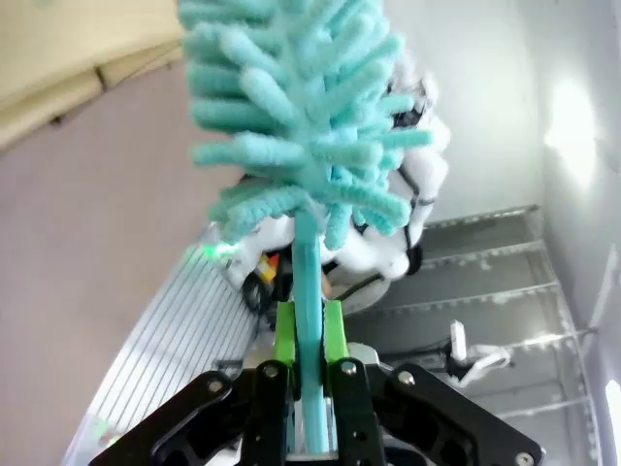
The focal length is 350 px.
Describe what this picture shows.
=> A gripper with black arms and green fingertips holds a teal duster by its handle, with white robot-like equipment, a wire rack and a grey panelled surface behind it.
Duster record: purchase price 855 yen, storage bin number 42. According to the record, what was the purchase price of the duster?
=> 855 yen
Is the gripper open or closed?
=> Closed, around a handle
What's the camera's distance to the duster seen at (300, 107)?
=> 10.8 cm
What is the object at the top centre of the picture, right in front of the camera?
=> A teal fluffy duster
